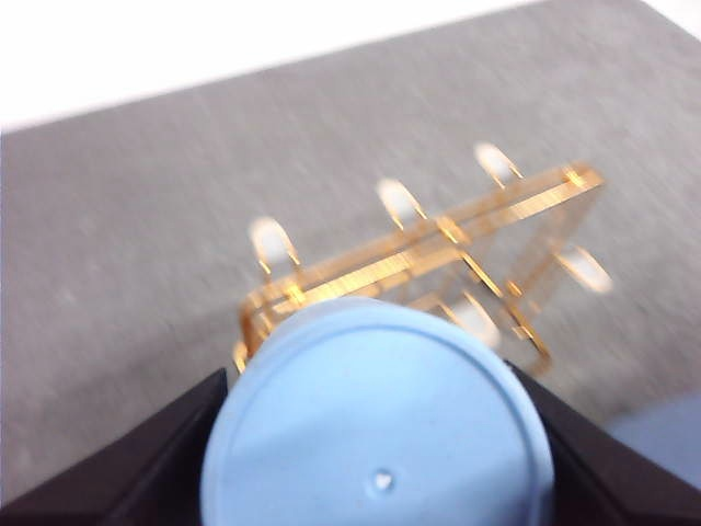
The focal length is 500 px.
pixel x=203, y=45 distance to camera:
54.4 centimeters
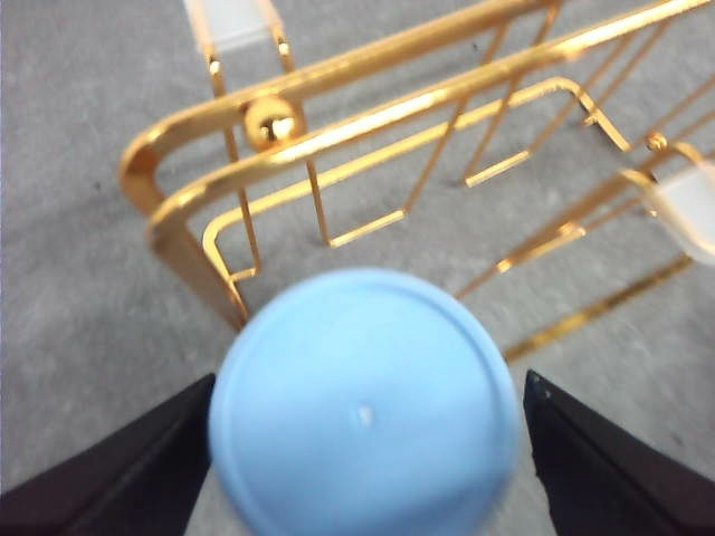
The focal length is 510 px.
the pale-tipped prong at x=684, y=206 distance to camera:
12.0 centimeters
